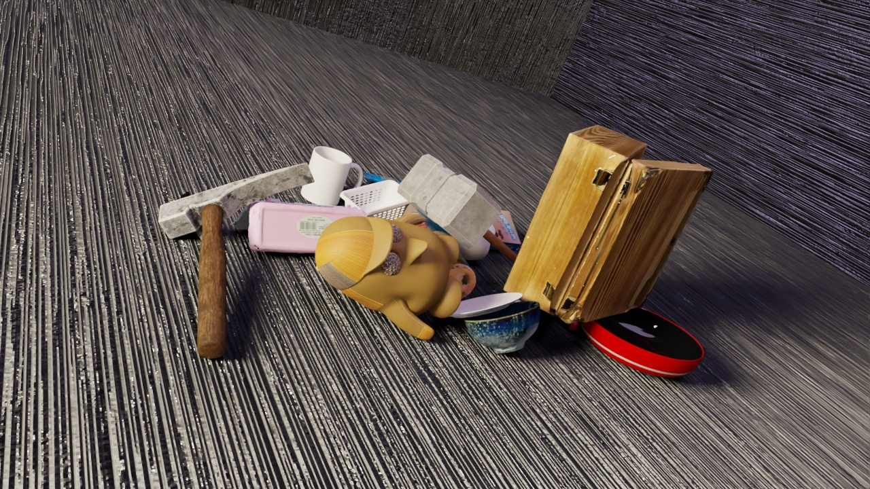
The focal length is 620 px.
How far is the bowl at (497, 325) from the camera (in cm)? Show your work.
Opposite edges: (469, 334), (540, 310)
True size across the line of sight ≈ 11.2 cm
Size in pixels = √((540 - 469)² + (334 - 310)²) = 75 px
Depth = focal length · true size / size in pixels = 620 · 11.2 / 75 = 92.6 cm
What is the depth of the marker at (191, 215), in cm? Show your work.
Opposite edges: (185, 191), (197, 238)
True size across the line of sight ≈ 7.3 cm
Size in pixels = √((197 - 185)² + (238 - 191)²) = 49 px
Depth = focal length · true size / size in pixels = 620 · 7.3 / 49 = 92.4 cm
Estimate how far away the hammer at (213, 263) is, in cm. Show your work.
Opposite edges: (174, 200), (221, 357)
True size across the line of sight ≈ 21.0 cm
Size in pixels = √((221 - 174)² + (357 - 200)²) = 164 px
Depth = focal length · true size / size in pixels = 620 · 21.0 / 164 = 79.4 cm
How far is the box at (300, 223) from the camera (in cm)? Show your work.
Opposite edges: (250, 207), (366, 215)
True size across the line of sight ≈ 18.6 cm
Size in pixels = √((366 - 250)² + (215 - 207)²) = 116 px
Depth = focal length · true size / size in pixels = 620 · 18.6 / 116 = 99.4 cm
